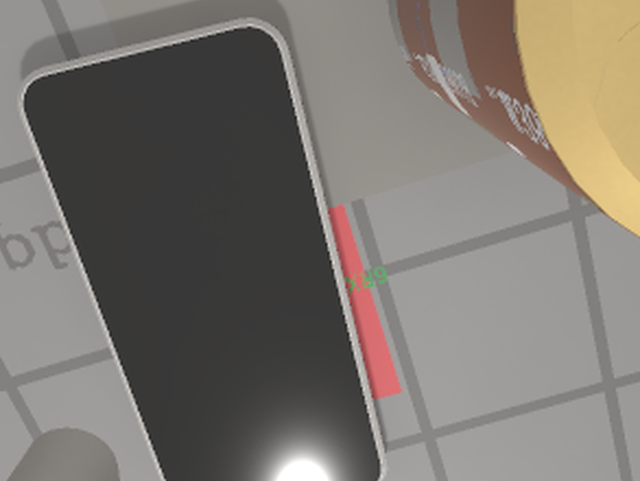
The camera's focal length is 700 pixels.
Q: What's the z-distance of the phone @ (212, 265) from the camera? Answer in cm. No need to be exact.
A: Maybe 19 centimeters.
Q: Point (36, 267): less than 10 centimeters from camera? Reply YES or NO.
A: NO
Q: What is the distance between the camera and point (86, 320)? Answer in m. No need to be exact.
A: It's roughly 0.21 meters from the lens.
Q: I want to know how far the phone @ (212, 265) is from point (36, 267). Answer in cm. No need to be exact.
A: My estimate is 5 centimeters.
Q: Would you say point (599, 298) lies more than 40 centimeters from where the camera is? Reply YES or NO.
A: NO
